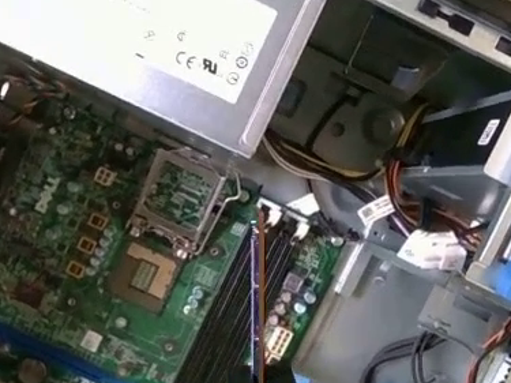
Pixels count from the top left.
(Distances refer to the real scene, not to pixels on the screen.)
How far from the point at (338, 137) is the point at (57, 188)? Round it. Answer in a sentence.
A string stretched from the point at (57, 188) to the point at (338, 137) would measure 20 centimetres.
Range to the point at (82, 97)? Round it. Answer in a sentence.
From where the picture was taken, the point at (82, 97) is about 37 centimetres away.
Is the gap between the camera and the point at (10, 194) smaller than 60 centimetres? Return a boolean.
true
